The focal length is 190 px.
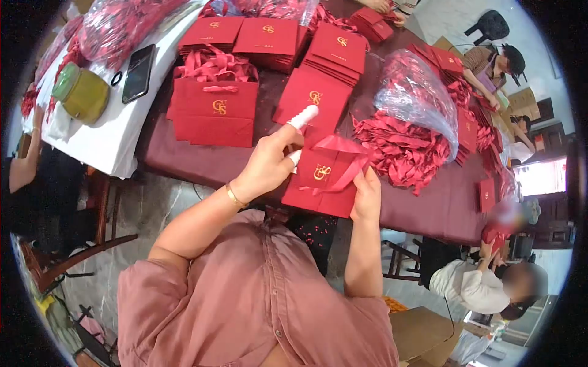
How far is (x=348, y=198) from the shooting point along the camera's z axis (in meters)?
0.333

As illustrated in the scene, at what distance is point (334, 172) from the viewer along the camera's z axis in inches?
12.66

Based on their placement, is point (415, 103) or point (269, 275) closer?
point (269, 275)

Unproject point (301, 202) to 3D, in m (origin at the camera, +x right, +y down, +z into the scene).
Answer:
(0.012, 0.034, 0.316)

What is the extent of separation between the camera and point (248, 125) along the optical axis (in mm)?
342

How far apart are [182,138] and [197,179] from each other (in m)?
0.099

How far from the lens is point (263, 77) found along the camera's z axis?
0.387 m

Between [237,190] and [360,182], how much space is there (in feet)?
0.655

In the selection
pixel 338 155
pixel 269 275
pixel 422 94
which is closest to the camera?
pixel 269 275

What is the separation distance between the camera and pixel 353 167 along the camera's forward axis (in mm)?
317

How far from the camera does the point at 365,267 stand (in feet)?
1.063

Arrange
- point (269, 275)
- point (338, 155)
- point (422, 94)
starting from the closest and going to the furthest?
point (269, 275), point (338, 155), point (422, 94)

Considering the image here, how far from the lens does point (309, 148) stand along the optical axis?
0.286 m

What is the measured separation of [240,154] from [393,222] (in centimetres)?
41.4

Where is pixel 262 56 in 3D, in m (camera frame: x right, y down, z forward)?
(-0.075, -0.308, 0.377)

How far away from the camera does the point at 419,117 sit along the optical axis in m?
0.380

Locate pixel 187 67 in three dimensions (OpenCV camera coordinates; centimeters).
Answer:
(-21.4, -23.1, 27.9)

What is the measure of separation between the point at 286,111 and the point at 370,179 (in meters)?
0.226

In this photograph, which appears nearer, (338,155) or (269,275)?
(269,275)

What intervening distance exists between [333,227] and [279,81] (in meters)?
0.475

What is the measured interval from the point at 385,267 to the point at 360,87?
1.363 m

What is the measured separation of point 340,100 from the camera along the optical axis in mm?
395
